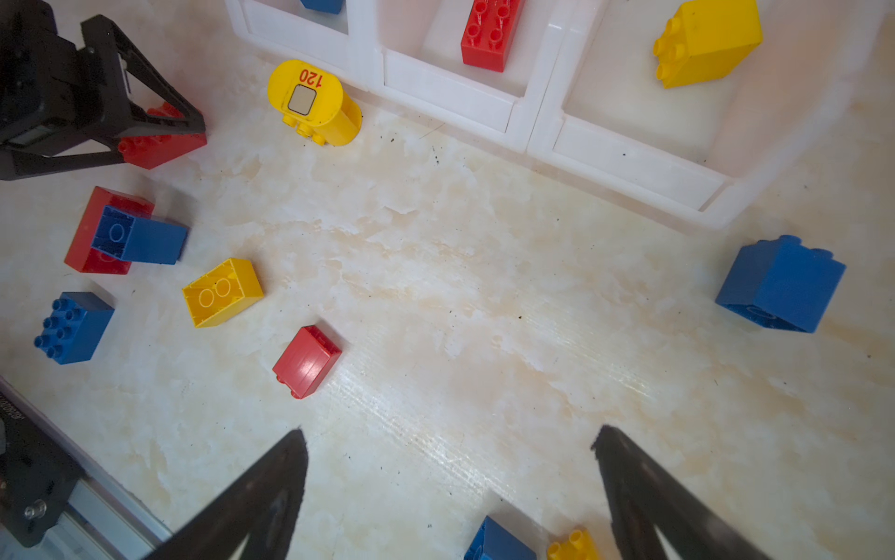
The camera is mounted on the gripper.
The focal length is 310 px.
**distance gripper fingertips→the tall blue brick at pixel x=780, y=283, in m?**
0.199

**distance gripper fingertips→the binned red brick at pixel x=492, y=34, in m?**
0.234

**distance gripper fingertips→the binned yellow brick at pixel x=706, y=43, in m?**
0.245

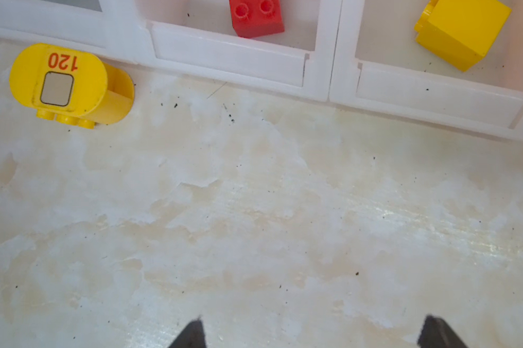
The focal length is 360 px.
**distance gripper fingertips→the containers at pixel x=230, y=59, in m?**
0.152

